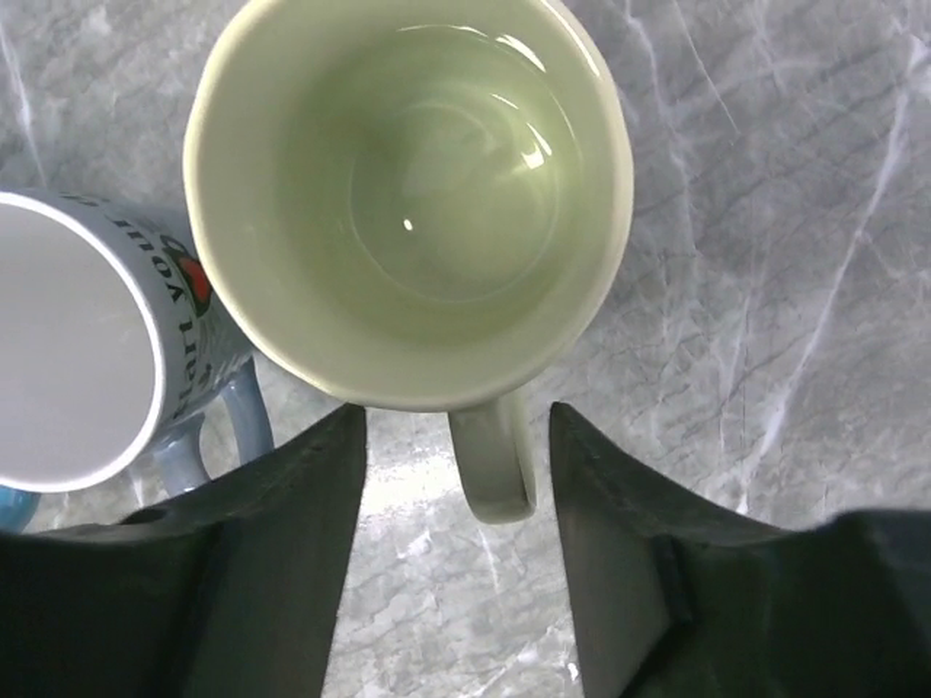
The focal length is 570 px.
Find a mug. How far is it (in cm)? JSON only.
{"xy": [409, 167], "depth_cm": 19.0}
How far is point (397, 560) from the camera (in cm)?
23.0
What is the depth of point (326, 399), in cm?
21.6
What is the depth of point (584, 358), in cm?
20.4
